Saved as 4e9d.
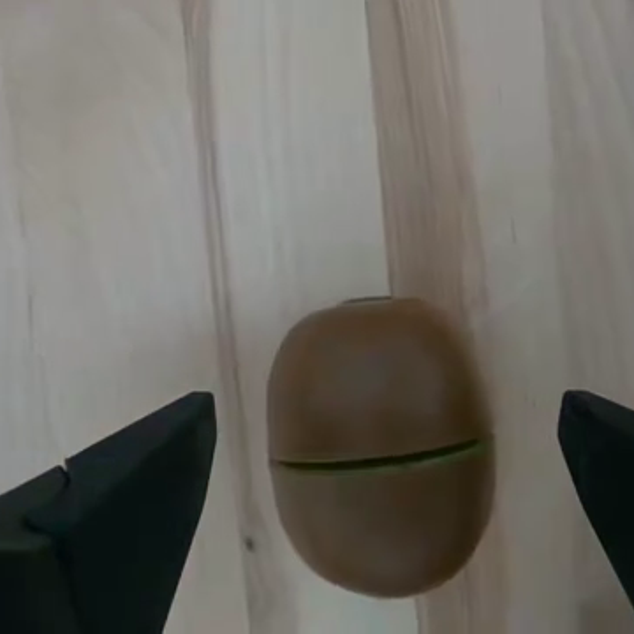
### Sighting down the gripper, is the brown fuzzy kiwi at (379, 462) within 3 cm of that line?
Yes

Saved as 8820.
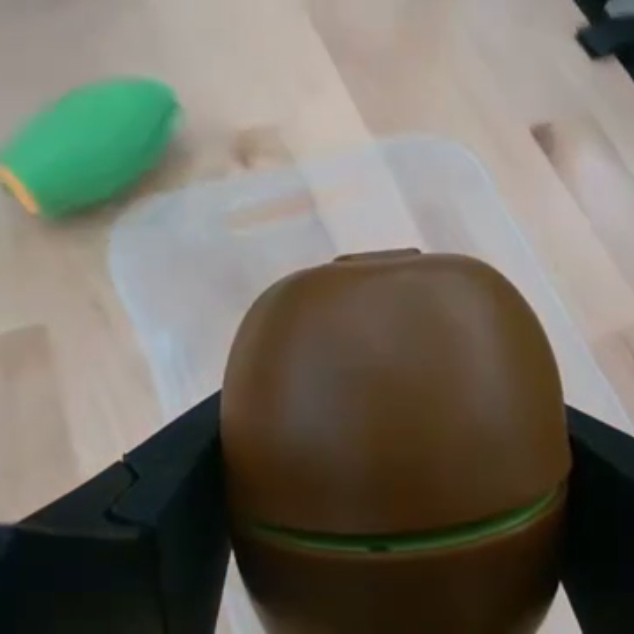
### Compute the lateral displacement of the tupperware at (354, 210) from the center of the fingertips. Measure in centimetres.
Left 0.4 cm

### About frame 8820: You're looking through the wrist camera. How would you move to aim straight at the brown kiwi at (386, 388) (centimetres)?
Left 0.5 cm; up 2.5 cm

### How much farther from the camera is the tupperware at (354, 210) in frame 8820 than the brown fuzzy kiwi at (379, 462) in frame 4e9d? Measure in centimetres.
17.5 cm

